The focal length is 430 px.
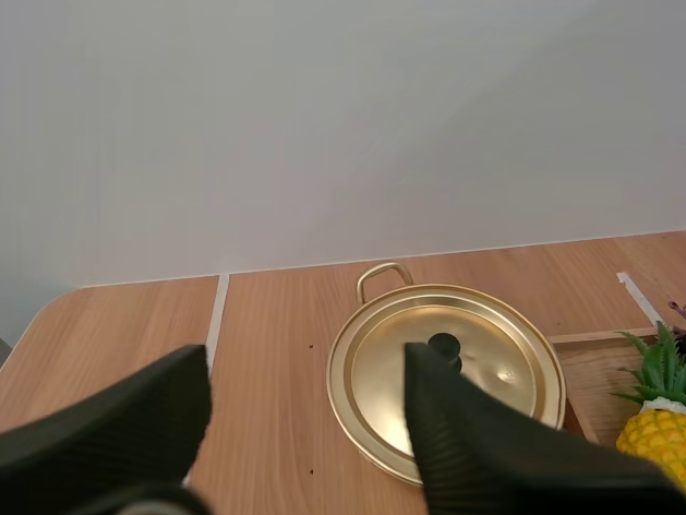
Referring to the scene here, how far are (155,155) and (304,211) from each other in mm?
155

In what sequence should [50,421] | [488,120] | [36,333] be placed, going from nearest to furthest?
[50,421] < [488,120] < [36,333]

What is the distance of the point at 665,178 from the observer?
1.464 feet

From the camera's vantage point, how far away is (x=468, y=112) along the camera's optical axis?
1.267 feet

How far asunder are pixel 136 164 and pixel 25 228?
0.532ft

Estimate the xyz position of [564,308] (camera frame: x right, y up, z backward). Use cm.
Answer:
(22.9, -5.2, -43.2)

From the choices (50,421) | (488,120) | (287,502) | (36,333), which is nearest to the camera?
(50,421)

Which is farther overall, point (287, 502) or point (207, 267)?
point (207, 267)

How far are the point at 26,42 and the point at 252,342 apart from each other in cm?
31.5

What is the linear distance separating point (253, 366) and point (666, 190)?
48.3cm

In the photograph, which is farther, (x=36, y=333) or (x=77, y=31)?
(x=36, y=333)

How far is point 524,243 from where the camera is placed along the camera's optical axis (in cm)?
50.5

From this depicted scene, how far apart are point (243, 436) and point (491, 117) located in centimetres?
36.3

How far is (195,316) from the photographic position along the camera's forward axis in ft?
1.548

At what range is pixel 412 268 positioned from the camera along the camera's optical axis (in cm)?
49.6

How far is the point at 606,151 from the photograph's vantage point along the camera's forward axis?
42.1 cm

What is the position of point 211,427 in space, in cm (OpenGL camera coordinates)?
(-11.6, -15.0, -37.5)

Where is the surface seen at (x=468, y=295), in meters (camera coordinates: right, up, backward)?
(0.108, -0.032, -0.363)

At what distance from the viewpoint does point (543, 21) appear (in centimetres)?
33.3

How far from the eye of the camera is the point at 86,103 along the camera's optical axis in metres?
0.365

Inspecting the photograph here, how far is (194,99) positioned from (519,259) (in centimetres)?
38.2

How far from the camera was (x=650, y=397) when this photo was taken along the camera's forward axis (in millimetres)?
303
